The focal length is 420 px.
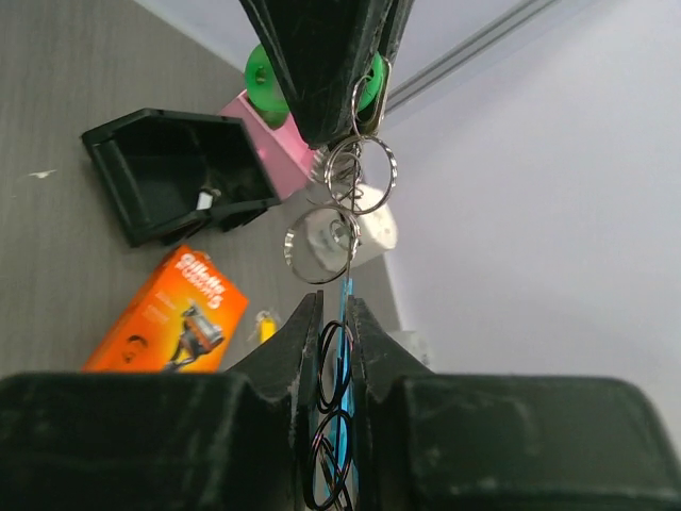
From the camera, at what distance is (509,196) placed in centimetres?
73.9

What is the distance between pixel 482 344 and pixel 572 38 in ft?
1.828

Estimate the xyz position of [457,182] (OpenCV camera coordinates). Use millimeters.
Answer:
(222, -140, 805)

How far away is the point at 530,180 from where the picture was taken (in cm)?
72.2

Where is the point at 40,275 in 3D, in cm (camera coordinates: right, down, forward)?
(-25.0, 1.7, 34.2)

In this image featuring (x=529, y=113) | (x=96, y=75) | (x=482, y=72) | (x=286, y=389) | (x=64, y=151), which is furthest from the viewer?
(x=482, y=72)

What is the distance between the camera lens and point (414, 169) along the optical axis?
87.1 centimetres

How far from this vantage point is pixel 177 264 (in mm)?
423

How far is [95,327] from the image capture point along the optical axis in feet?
1.180

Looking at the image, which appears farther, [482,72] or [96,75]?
[482,72]

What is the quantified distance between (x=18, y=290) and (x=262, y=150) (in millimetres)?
336

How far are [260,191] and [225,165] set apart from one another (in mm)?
65

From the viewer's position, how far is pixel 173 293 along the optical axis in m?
0.408

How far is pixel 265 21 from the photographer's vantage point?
11.5 centimetres

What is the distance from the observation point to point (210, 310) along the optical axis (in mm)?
436

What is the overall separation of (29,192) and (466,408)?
437 millimetres

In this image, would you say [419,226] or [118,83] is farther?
[419,226]

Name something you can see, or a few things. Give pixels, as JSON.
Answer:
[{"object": "light-blue keyring band", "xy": [346, 303]}]
